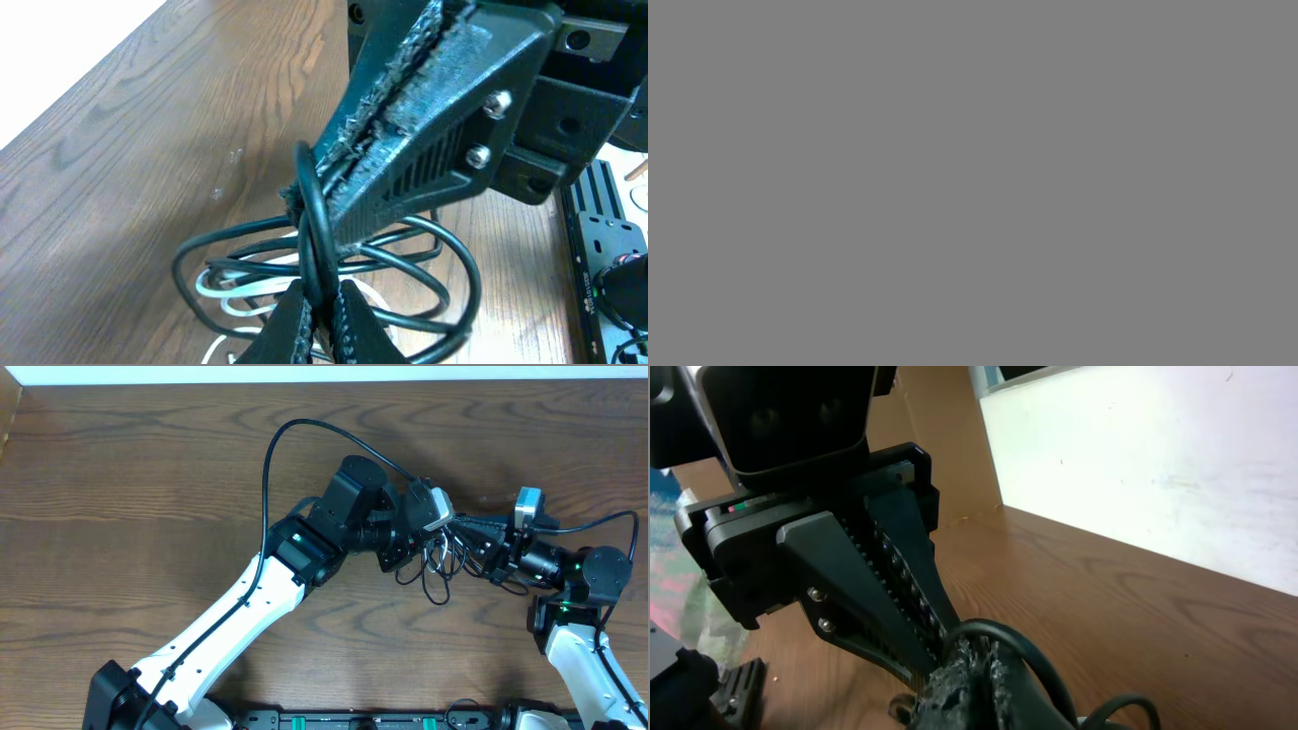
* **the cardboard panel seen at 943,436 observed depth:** 99.9 centimetres
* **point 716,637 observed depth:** 90.4 centimetres
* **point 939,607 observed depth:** 11.5 centimetres
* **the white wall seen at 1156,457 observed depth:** 55.0 centimetres
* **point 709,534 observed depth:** 11.1 centimetres
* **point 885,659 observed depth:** 12.8 centimetres
